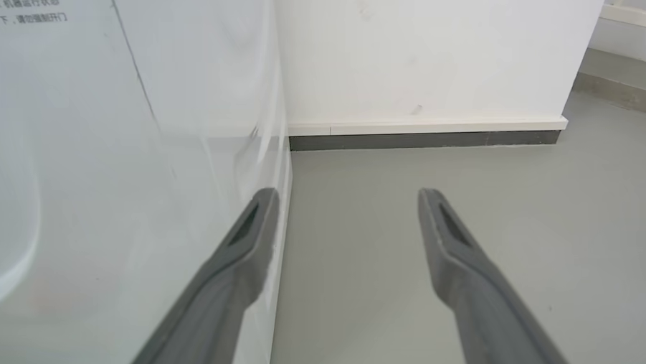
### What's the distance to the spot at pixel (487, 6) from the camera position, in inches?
27.4 in

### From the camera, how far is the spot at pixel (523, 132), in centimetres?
86.2 cm

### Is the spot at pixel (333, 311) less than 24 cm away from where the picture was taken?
No

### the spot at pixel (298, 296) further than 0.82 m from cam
No

